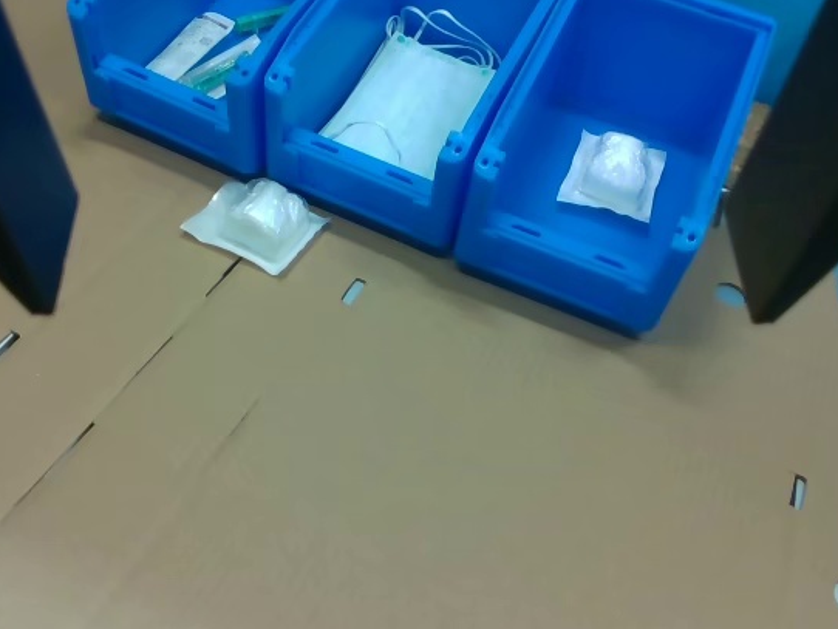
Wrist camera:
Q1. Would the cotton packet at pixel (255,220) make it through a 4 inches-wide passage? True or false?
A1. True.

